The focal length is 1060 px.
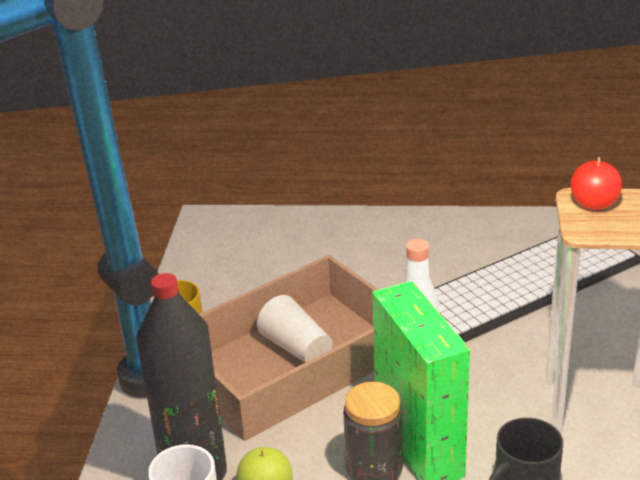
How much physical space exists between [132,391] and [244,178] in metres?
1.798

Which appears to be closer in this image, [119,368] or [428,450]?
[428,450]

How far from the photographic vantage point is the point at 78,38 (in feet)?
4.083

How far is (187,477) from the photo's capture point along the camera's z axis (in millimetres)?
1337

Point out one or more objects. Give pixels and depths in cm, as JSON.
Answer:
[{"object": "jar", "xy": [373, 432], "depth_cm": 131.3}, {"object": "bottle", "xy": [180, 374], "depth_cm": 126.8}]

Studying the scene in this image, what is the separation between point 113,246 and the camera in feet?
4.628

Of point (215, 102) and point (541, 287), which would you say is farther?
point (215, 102)

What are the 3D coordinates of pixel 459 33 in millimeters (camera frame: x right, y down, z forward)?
(507, -751, 3853)

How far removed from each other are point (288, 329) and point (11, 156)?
7.179 ft

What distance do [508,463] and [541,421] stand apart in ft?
0.262

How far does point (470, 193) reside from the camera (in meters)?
3.142

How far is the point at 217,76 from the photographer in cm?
380.5

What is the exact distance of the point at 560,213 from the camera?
1.315 meters

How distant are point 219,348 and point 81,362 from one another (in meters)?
1.045

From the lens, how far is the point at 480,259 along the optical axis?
5.887 ft

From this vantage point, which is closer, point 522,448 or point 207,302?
point 522,448

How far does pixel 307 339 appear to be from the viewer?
153.8cm

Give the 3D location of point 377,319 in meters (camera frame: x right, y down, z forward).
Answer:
(0.075, 0.103, 1.378)
